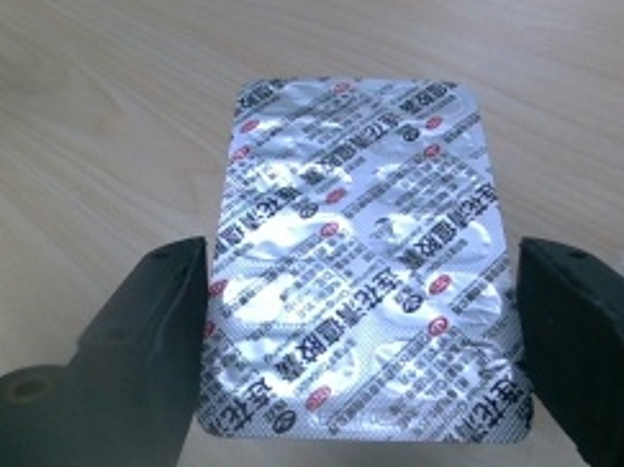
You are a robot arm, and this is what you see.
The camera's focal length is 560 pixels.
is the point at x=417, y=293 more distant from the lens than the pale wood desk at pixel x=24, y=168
no
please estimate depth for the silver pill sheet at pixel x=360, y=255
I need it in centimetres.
9.2cm
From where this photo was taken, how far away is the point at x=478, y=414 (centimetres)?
8.0cm
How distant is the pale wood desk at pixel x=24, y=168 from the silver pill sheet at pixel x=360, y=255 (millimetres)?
228mm
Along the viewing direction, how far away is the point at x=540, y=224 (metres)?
0.203m
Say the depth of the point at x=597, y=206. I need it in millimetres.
205mm
